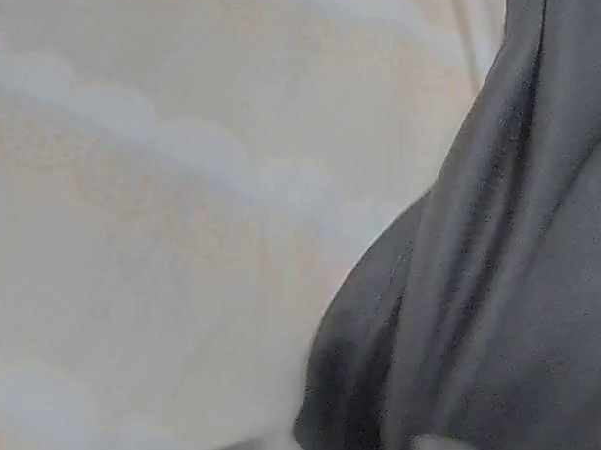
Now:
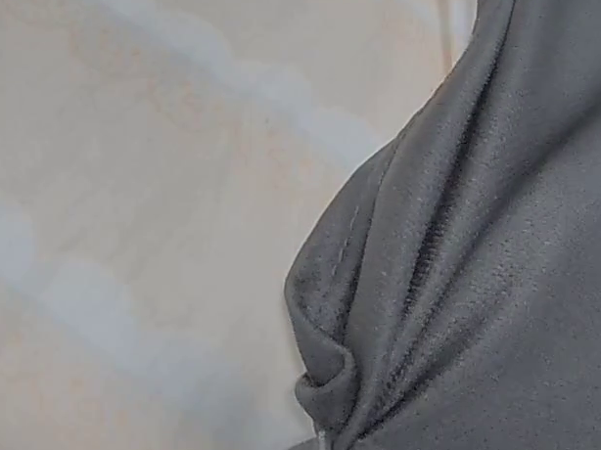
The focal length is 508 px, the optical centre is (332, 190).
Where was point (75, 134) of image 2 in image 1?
[105, 289]
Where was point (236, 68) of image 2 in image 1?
[253, 175]
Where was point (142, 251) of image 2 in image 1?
[195, 402]
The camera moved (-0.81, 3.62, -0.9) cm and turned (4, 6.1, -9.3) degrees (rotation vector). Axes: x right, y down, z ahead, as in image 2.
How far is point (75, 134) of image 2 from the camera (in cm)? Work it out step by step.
In image 1: (105, 289)
Lens distortion: too large to triangulate
Depth ≈ 11.9 cm
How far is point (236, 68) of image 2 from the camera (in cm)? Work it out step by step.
In image 1: (253, 175)
Lens distortion: small
Without the rotation = (253, 175) rotated by (-4, -6.1, 9.3) degrees = (197, 193)
Disparity in y = 193 − 68 = 125 px
Pixels from centre = 193 − 190 = 3 px
Depth = (focal length × move down − pixels from centre × move ahead) ÷ disparity = (508 × 3.62 − 3 × (-0.9)) ÷ 125 = (1838.96 − (-2.7)) ÷ 125 = 1841.66 ÷ 125 = 14.7 cm
